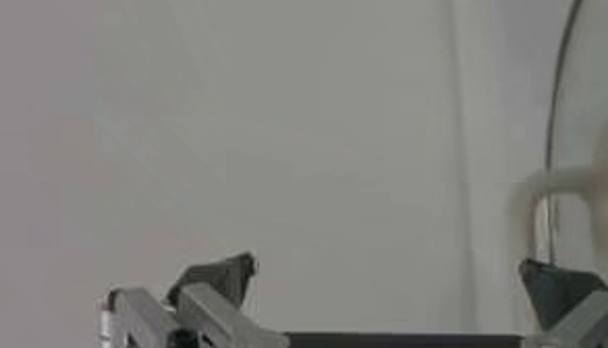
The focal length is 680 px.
**Say whether point [391, 148] is located less than 820 mm from the camera that shot this. Return JSON.**
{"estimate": true}

**Could you estimate how far point [364, 305] is from the camera, in millimeters? Return JSON.**
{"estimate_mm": 611}

**Report the depth value at point [227, 96]. In millimeters, please. Return JSON.**
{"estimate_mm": 613}

**Need depth of point [451, 170] from the camera. In millimeters, please. Return JSON.**
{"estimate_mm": 600}

**How far into the scene is point [430, 233], counting from the camera, in millimeters? Return JSON.**
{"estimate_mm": 605}

**I'd like the distance from the camera to point [260, 191]. In millimeters, please. Return JSON.**
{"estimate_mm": 614}

**depth of point [496, 34]
In millimeters, please. Return JSON.**
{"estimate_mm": 461}

